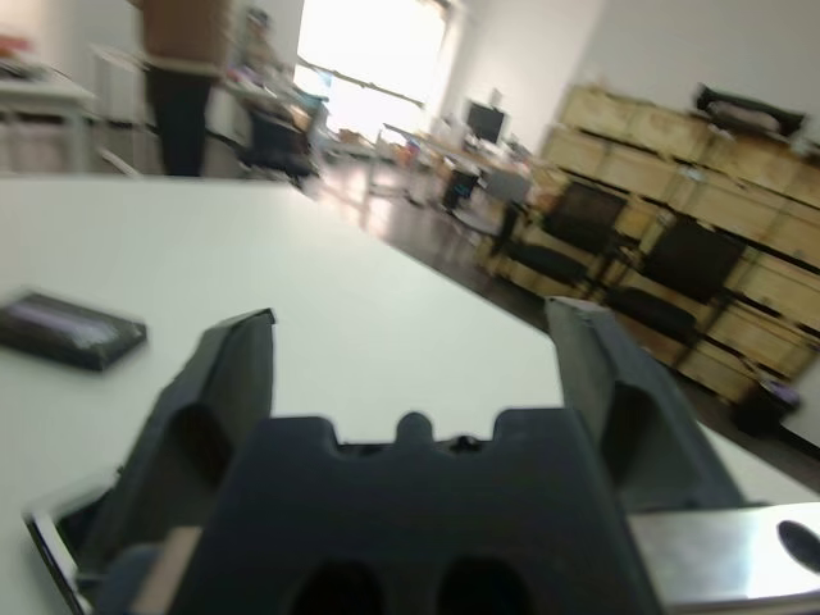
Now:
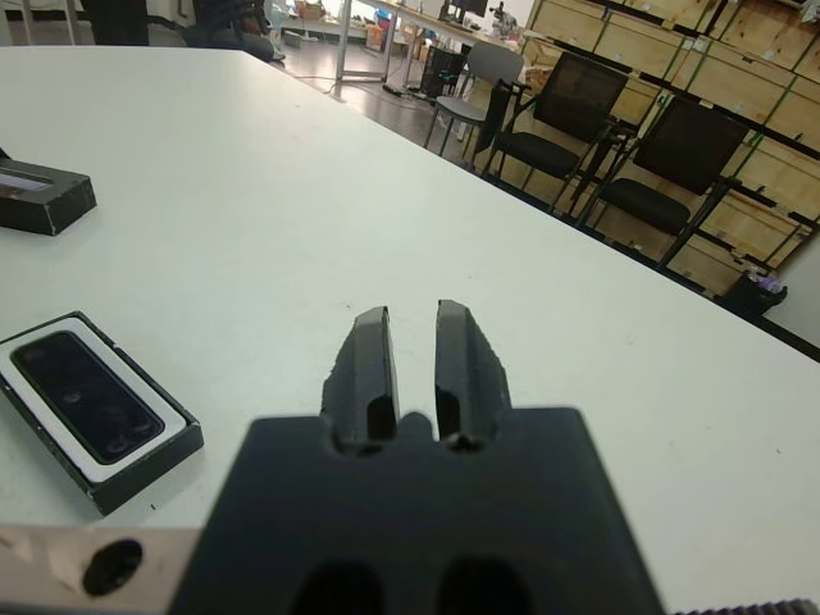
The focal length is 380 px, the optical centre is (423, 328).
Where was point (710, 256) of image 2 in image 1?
[720, 363]
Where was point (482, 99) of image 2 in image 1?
[494, 213]
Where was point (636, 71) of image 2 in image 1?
[635, 193]
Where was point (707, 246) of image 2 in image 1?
[717, 353]
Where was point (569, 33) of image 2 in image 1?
[574, 162]
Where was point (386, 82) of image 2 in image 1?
[410, 194]
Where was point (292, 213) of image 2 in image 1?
[318, 346]
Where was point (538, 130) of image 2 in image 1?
[546, 241]
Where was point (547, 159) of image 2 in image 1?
[555, 267]
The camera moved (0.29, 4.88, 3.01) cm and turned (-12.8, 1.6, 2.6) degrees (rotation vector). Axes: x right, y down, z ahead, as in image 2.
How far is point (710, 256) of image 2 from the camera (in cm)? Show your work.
Same point in image 1: (720, 363)
Lens distortion: small
With the camera's turn undone = (720, 363) rotated by (12.8, -1.6, -2.6) degrees = (705, 265)
Disparity in y = 265 - 256 = 9 px, too small to triangulate
Depth by eye ≈ 224.1 cm
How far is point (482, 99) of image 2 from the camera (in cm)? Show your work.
Same point in image 1: (494, 213)
Lens distortion: small
With the camera's turn undone = (494, 213) rotated by (12.8, -1.6, -2.6) degrees = (482, 109)
Disparity in y = 109 - 99 = 10 px
Pixels from centre = 109 - 328 = -219 px
Depth = (focal length * move down - pixels from centre * move ahead) / disparity = (380 * 4.88 - (-219) * 3.01) / 10 = (1854.4 - (-659.19)) / 10 = 2513.59 / 10 = 251.4 cm
